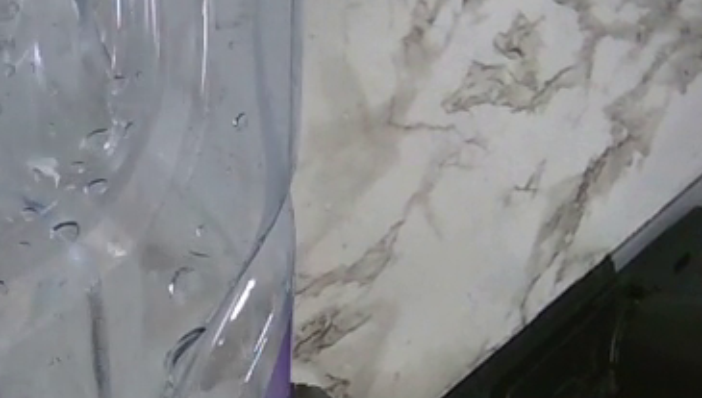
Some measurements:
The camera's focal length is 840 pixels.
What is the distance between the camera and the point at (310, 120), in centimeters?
31.5 centimeters

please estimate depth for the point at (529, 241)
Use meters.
0.409 meters

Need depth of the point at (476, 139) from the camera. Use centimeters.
38.0 centimeters

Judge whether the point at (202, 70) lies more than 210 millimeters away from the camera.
nope

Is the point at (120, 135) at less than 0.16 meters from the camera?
yep

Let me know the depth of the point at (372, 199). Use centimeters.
33.9 centimeters

